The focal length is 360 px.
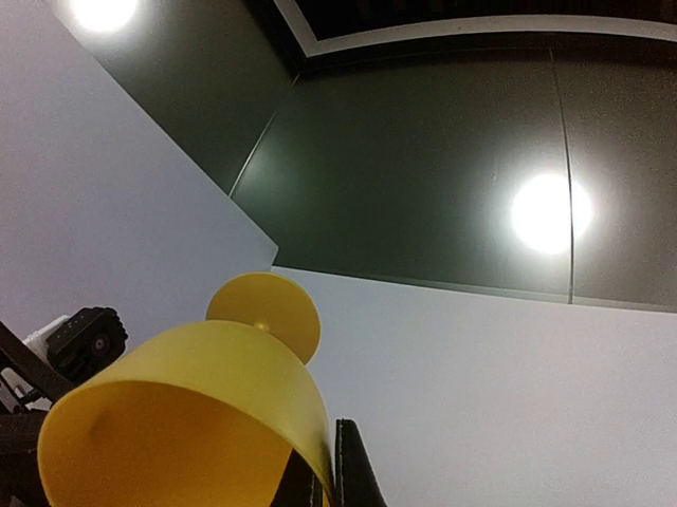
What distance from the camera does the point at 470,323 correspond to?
0.613 metres

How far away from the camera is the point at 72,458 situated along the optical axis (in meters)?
0.076

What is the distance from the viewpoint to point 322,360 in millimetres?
690

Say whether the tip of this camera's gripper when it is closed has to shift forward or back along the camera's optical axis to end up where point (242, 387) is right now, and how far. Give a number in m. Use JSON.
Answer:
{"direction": "back", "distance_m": 0.017}

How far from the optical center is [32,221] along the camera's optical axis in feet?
1.251

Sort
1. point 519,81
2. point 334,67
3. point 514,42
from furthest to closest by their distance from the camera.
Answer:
point 334,67 > point 514,42 > point 519,81

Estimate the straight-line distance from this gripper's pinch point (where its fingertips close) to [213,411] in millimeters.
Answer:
60

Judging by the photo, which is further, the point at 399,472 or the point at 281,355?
the point at 399,472

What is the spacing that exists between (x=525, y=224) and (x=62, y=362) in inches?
31.80

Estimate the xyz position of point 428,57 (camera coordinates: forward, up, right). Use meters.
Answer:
(1.142, 0.705, 0.350)

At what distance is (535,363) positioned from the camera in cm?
53.0

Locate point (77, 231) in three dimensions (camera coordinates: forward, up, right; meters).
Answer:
(0.446, 0.033, -0.373)

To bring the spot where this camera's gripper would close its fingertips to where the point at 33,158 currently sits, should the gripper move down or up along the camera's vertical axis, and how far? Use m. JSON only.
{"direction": "up", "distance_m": 0.183}

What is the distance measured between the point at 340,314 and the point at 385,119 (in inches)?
25.45

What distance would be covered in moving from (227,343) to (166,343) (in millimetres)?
17

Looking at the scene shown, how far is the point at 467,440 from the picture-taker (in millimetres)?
514

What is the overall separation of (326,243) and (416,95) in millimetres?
576

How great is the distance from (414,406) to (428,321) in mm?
157

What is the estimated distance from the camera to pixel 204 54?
1.018 meters

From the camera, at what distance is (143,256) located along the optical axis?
554 mm

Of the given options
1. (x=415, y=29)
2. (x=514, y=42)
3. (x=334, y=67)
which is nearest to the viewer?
(x=514, y=42)

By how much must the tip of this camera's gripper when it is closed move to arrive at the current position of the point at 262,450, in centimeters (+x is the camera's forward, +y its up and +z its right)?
(3.1, -2.4, -2.6)

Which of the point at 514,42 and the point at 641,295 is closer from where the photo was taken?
the point at 641,295

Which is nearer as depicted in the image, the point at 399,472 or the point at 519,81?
the point at 399,472

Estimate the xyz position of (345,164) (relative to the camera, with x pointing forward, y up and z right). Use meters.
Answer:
(1.030, 0.260, 0.041)

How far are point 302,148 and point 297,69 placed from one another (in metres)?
0.530

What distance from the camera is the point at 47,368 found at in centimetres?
10.3
